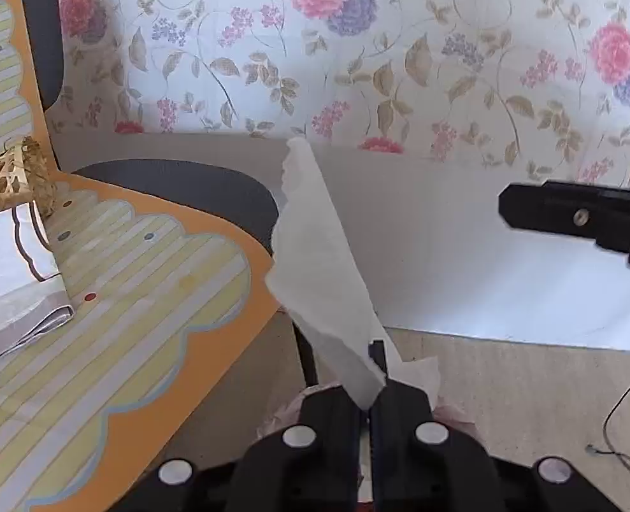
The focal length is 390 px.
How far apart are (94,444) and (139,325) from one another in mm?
86

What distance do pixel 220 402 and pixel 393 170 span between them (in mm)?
549

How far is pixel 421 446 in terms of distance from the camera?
71mm

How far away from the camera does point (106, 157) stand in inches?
29.55

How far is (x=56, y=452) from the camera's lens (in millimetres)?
160

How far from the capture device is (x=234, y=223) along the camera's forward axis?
33.1 cm

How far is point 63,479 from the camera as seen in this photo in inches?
5.99

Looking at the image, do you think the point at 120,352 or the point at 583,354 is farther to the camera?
the point at 583,354

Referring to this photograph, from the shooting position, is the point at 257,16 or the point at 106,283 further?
the point at 257,16

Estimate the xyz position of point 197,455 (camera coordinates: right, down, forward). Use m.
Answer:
(-0.221, 0.354, 0.621)

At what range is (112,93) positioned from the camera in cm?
66.4

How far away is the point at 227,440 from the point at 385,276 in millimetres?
454

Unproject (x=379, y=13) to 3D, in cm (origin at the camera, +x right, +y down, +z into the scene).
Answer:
(8.9, -37.5, 51.6)

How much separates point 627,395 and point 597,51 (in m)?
0.785

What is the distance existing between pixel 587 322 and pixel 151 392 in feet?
3.118

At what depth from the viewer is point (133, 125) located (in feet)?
2.289

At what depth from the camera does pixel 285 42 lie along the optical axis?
1.868ft

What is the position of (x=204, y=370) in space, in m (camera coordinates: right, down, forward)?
(-0.071, 0.072, 0.236)

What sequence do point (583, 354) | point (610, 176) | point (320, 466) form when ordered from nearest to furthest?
point (320, 466) < point (610, 176) < point (583, 354)

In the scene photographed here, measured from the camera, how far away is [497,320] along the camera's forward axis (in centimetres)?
81.8

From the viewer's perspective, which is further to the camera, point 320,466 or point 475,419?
point 475,419

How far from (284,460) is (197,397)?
17.5 centimetres

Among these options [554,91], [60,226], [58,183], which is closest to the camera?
[60,226]
